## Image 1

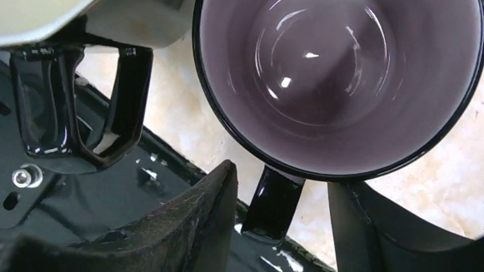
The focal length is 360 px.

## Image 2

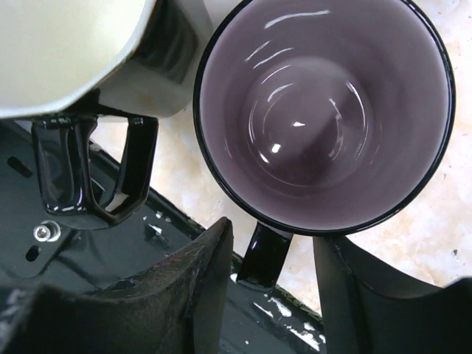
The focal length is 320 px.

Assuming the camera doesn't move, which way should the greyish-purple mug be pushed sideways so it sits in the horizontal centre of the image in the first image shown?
left
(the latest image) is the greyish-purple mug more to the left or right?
right
